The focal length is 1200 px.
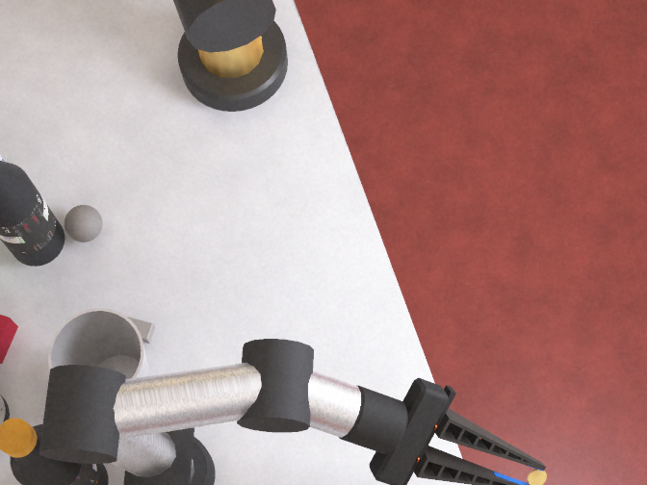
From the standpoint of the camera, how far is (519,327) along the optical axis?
2.080 metres

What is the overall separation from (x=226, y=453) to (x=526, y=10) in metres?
1.369

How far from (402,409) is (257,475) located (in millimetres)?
230

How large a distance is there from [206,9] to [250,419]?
16.25 inches

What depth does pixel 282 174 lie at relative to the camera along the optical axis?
1.315 metres

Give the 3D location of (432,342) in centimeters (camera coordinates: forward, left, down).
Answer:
(207.8, -19.0, 17.3)

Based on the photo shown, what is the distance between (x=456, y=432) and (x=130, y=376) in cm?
36.5

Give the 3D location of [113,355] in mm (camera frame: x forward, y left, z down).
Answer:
(1244, 219, 118)

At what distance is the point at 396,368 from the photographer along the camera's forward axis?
123.2 centimetres

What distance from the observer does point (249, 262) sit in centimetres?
128.1

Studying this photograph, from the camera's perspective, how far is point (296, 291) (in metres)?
1.267

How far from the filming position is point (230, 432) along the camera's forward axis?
1216mm

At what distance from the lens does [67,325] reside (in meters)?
1.149

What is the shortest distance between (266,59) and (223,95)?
64mm

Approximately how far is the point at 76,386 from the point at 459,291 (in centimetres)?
126.0

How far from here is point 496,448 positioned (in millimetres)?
1086

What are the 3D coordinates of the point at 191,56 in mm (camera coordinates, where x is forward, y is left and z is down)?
(1333, 148, -208)

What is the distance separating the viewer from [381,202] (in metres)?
2.175
